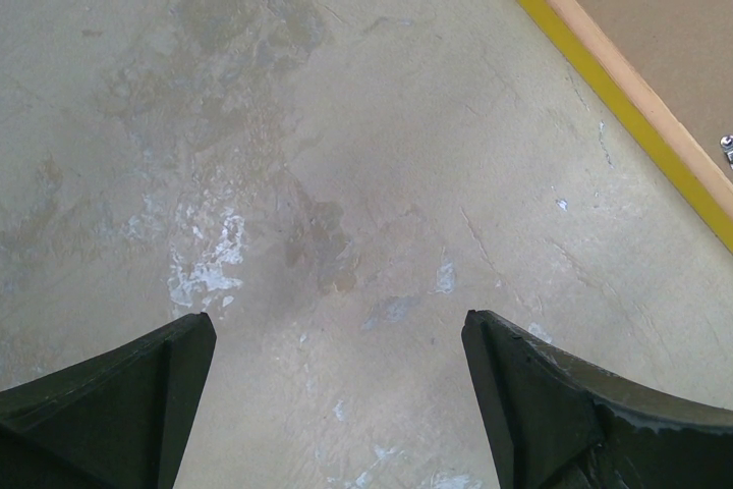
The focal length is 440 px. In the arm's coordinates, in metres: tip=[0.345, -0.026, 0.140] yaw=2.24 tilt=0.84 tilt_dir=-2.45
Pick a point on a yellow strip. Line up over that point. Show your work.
Yellow strip: at (663, 150)
Spot straight below the gripper: (353, 291)
Error right in the image ≈ 0.189 m
Error up in the image ≈ 0.088 m
Image right, in the arm's axes = (cos(yaw), sin(yaw)) = (cos(2.24), sin(2.24)) = (-0.620, 0.784)
Image up, in the arm's axes = (-sin(yaw), cos(yaw)) = (-0.784, -0.620)
Move = error right * image right + error up * image up = 0.189 * (-0.620, 0.784) + 0.088 * (-0.784, -0.620) = (-0.186, 0.094) m
New position = tip + move = (0.345, -0.026) + (-0.186, 0.094) = (0.159, 0.068) m
Distance to move = sqrt((-0.186)^2 + 0.094^2) = 0.208 m
Lined up before moving (within 0.02 m)? 0.208 >= 0.02, so no
